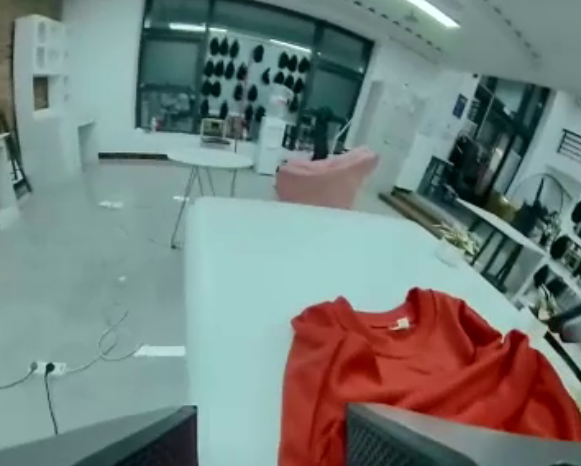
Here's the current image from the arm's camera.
- far object pixel (96, 273) vs pixel (340, 73): Pixel (340, 73).
- viewer distance to pixel (202, 371): 18 centimeters.
- estimated depth of pixel (281, 135): 364 centimeters.
- depth order pixel (155, 207) vs pixel (435, 261) - farther: Pixel (155, 207).
